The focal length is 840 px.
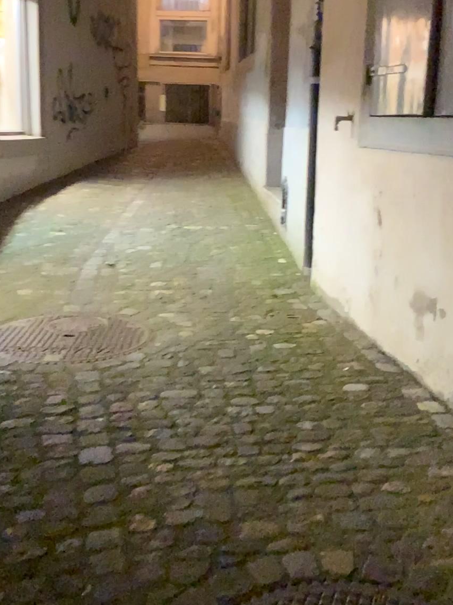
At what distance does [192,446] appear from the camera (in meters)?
2.64

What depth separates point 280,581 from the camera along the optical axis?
1.98 meters

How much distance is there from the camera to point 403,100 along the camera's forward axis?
318cm

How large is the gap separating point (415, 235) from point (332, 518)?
4.32 ft

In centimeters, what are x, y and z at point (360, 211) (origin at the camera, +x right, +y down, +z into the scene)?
(60, -41, 375)

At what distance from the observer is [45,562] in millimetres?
2066

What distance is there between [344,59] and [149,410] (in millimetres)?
1979

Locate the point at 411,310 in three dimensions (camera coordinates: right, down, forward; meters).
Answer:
(0.72, 0.03, 3.23)

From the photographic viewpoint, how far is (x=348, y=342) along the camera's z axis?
3.61m

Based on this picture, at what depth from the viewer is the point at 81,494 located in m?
2.37

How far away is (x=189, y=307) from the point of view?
405 cm

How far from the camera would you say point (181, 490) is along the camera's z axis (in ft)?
7.81

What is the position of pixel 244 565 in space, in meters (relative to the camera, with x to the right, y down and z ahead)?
(0.04, 0.63, 2.04)

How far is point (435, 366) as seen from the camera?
3.05m

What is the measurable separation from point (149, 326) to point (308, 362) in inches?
31.0
